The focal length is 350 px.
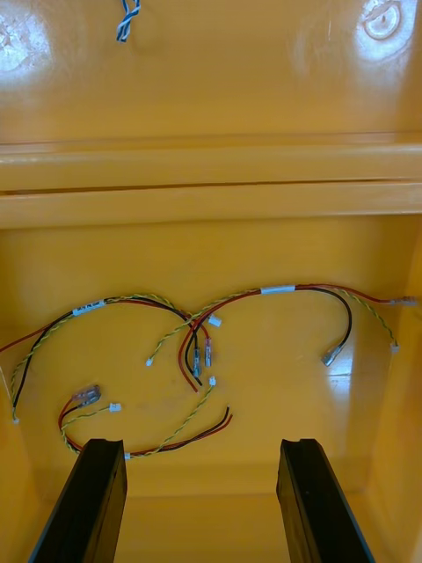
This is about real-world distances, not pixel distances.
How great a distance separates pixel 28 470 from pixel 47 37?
0.325 m

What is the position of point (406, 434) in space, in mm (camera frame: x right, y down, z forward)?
(152, 114, 256)

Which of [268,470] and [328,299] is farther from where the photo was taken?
[268,470]

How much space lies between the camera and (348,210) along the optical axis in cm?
15.8

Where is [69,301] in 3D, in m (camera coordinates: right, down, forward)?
(-0.093, 0.014, 0.241)

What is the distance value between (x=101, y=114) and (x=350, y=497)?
0.375 metres

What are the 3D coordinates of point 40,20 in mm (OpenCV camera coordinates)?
(-85, -136, 179)

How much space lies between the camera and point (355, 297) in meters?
0.244

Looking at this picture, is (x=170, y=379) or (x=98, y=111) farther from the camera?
(x=170, y=379)

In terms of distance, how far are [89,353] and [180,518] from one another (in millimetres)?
176

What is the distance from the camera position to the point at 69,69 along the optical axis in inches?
7.39

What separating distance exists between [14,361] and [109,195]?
0.175m

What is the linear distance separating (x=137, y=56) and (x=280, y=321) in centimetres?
18.7

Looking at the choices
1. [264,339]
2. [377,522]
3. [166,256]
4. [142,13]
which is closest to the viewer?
[142,13]

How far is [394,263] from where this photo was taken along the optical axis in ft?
0.773

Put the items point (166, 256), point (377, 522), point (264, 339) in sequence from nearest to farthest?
point (166, 256) < point (264, 339) < point (377, 522)

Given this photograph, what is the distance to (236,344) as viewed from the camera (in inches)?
10.10

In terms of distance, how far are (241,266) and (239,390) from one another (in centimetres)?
10.3

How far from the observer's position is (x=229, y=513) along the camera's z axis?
0.309 metres

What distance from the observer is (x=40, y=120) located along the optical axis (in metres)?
0.197

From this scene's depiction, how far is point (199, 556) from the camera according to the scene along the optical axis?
0.277 metres

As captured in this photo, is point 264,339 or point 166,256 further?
point 264,339

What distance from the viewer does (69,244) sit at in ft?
0.742
